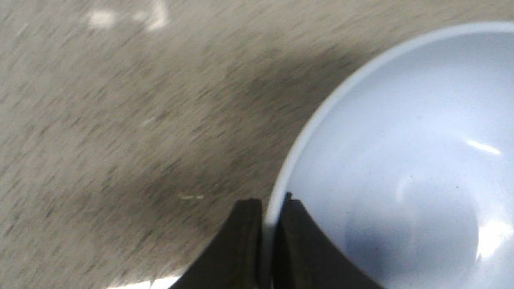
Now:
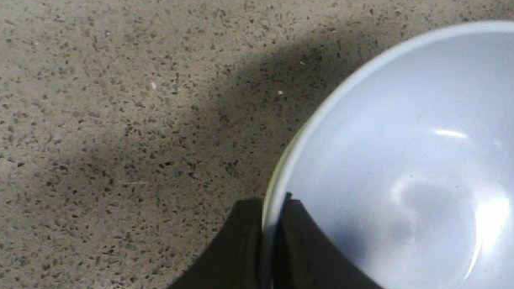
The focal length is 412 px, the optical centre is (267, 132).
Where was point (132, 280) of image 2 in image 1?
hidden
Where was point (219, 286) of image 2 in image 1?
on the gripper
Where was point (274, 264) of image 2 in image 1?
on the gripper
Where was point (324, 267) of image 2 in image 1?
on the gripper
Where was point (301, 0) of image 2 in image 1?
out of view
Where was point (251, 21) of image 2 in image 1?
out of view
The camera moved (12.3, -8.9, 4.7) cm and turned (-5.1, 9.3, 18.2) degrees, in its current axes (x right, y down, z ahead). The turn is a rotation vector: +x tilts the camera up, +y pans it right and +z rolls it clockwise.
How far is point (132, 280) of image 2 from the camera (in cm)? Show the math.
Match in image 1: hidden, so can't triangulate
Depth ≈ 19.3 cm
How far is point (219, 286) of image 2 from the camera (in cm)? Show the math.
Match in image 1: it moves with the camera, so can't triangulate
Depth ≈ 7.4 cm
